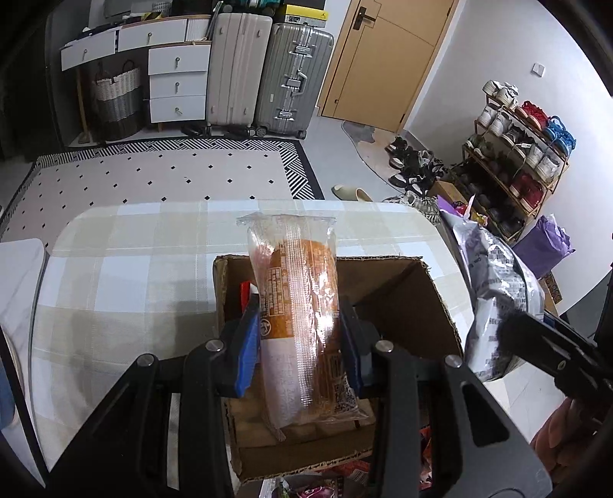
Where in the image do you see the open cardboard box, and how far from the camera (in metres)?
(418,303), 0.238 metres

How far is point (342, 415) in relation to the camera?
8.8cm

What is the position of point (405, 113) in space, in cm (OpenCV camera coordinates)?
(136.6, -165.1, 247.6)

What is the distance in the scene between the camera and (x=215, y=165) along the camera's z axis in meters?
1.338

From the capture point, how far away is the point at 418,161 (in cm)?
205.1

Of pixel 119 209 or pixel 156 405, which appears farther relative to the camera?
pixel 119 209

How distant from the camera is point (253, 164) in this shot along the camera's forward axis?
4.690ft

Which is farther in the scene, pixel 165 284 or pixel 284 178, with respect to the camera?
pixel 284 178

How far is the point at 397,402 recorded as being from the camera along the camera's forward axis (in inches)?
1.95

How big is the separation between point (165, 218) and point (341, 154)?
1.712m

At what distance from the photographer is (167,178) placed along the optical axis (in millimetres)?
1183

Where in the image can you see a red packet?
(245,293)

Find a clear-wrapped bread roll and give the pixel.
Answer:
(299, 307)

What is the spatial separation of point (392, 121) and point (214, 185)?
243.4 centimetres

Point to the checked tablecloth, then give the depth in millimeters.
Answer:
(134, 276), 265 millimeters

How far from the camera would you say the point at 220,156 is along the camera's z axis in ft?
4.634

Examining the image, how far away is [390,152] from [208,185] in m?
1.834

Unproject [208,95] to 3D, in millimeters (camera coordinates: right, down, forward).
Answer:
(-637, -1041, 1350)

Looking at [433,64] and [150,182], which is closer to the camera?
[150,182]

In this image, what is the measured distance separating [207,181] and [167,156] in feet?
1.378

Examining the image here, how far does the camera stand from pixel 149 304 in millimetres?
250
